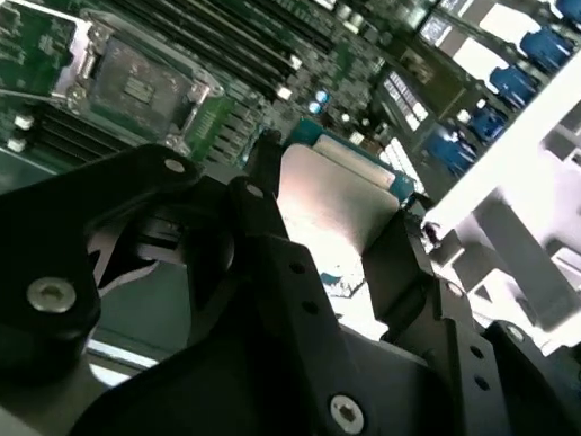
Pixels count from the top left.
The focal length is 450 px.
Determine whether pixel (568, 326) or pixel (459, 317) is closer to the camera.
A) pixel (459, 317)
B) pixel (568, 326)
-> A
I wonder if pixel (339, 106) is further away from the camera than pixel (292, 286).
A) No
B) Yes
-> B
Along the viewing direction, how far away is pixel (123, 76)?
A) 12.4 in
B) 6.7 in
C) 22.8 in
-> A
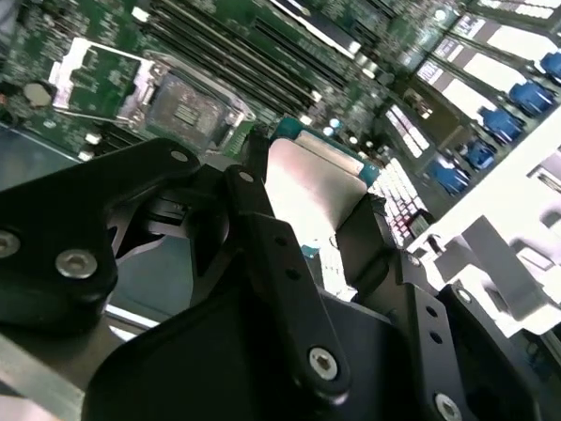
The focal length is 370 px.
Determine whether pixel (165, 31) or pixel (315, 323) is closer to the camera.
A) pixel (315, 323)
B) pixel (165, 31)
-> A
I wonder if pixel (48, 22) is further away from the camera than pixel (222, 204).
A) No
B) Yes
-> B
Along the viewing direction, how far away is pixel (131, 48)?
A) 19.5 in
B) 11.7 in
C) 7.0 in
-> B
